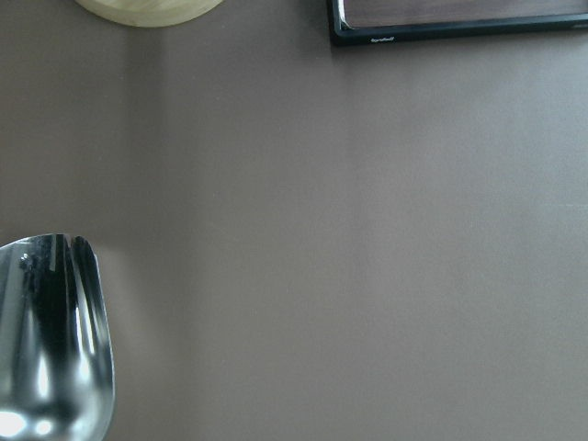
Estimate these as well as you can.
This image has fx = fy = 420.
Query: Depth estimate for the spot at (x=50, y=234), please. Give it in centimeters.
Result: 28.0 cm.
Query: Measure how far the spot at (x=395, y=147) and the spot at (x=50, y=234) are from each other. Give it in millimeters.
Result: 239 mm.
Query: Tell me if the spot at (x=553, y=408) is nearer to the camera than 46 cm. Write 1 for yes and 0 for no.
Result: 1
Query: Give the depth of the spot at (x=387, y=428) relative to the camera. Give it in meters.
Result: 0.297 m.
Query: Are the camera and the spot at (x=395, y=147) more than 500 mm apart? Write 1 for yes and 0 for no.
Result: 0
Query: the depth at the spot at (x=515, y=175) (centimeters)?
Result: 30.0 cm.
